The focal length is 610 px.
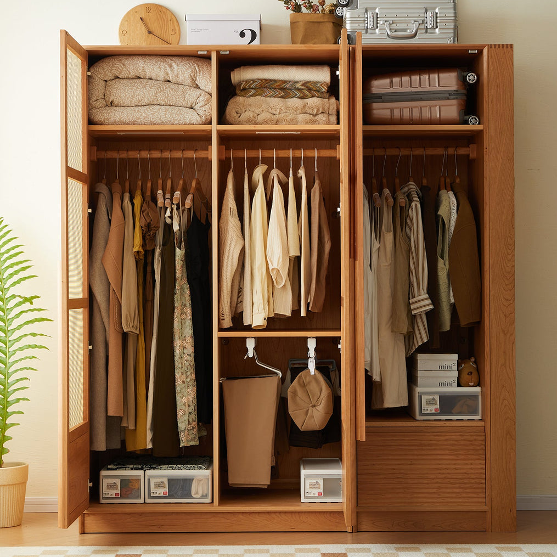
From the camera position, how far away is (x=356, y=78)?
8.38 ft

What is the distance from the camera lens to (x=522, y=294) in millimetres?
3373

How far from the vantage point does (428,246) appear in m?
3.05

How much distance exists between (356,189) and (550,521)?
204cm

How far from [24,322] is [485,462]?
96.2 inches

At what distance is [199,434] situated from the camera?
10.6ft

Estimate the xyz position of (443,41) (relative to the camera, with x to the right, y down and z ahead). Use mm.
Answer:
(821, -1182, 3031)

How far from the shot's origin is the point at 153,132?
10.0 feet

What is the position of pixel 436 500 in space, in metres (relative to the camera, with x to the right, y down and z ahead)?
(0.77, 1.08, 2.98)

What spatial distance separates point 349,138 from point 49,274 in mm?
1846

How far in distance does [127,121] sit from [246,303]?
107 cm

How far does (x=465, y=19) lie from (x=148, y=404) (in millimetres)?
2684

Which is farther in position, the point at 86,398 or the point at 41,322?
the point at 41,322

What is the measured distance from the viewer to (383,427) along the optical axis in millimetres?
2985

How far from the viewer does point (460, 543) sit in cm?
284

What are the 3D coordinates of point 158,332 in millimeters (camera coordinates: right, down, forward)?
(-594, 268, 3021)

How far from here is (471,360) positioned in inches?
123

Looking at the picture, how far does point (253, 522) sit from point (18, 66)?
2755 millimetres

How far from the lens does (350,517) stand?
2.84 m
